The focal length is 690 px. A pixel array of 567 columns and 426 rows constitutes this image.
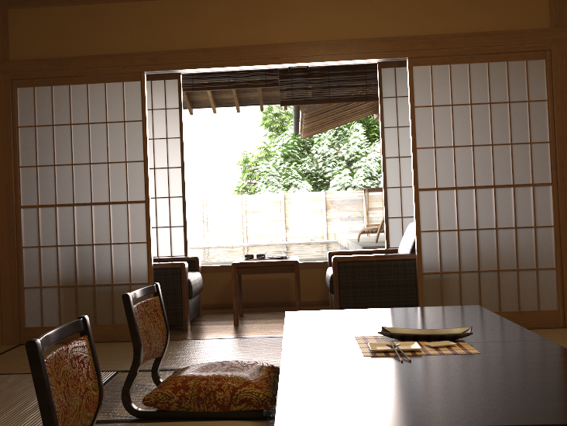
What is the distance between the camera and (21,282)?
195 inches

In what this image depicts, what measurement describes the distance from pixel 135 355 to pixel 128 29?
2.80 metres

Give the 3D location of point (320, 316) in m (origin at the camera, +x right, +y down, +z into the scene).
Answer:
(0.18, 0.51, 3.37)

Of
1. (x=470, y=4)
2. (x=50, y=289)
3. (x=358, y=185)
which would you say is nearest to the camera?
(x=470, y=4)

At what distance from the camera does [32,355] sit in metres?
1.86

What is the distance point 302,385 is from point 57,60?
371 cm

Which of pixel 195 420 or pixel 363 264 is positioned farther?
pixel 363 264

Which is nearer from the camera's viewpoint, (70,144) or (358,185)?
(70,144)

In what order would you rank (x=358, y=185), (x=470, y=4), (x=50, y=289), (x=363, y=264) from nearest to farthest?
(x=470, y=4)
(x=363, y=264)
(x=50, y=289)
(x=358, y=185)

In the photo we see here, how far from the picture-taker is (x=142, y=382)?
3.66 m

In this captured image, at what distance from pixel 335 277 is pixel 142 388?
2091mm

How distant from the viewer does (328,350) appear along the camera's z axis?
2.55 meters

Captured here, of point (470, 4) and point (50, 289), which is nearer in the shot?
point (470, 4)

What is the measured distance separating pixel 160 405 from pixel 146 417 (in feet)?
0.36

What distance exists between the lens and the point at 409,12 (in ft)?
16.1

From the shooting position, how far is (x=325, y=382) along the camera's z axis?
2.06m

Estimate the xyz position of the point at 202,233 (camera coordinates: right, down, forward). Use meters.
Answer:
(-1.51, 0.39, 12.71)

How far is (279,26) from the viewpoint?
16.1 feet

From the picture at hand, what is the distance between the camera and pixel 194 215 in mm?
12713

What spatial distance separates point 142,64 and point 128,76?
145mm

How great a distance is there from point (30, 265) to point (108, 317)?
4.55 feet

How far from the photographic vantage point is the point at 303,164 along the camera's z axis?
56.0ft

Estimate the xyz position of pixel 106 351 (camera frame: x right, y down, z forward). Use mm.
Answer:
(-1187, 924, 4571)
